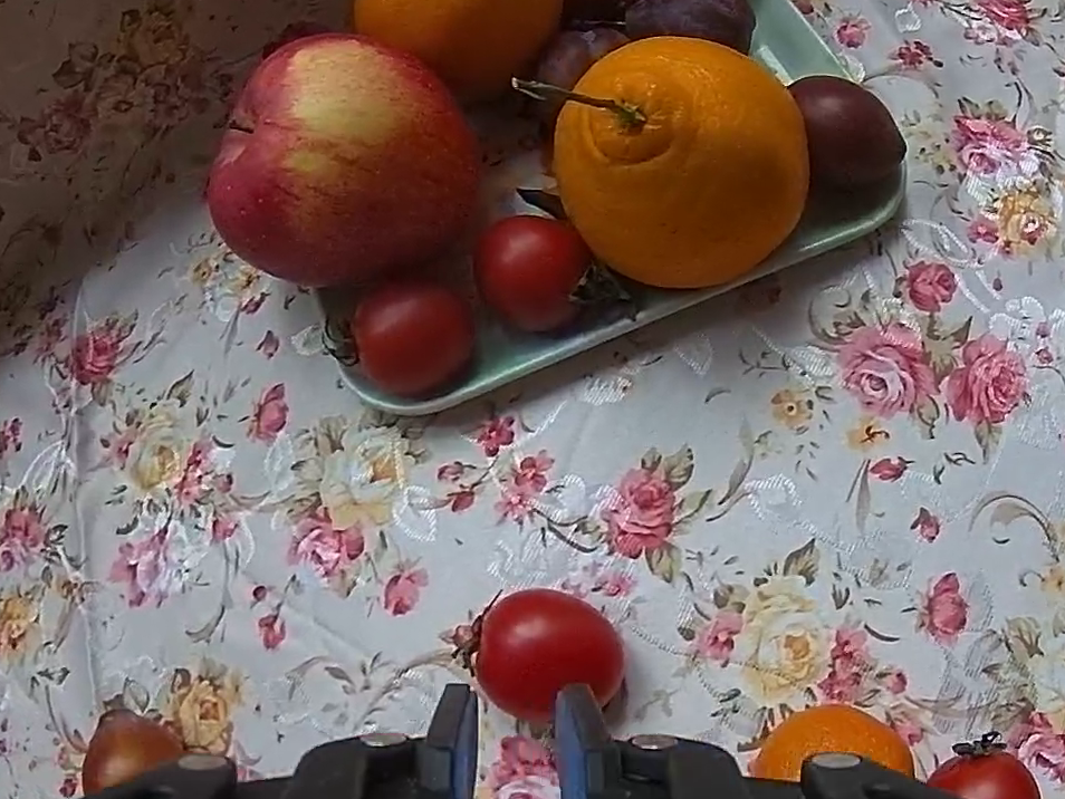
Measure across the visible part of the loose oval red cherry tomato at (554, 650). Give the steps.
Physical size ≈ 3.6 cm
Edge pixels: (473, 676), (617, 630)
Size in pixels = sqrt((617 - 473)^2 + (676 - 630)^2) = 151 px
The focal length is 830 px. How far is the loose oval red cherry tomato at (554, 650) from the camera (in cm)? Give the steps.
Distance = focal length * physical size / size in pixels = 830 * 3.6 / 151 = 19.8 cm
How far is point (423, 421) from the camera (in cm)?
24.1
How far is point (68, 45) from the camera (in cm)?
21.3
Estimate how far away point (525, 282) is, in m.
0.21
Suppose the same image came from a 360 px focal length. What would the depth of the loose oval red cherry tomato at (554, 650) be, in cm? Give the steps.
Distance = focal length * physical size / size in pixels = 360 * 3.6 / 151 = 8.6 cm
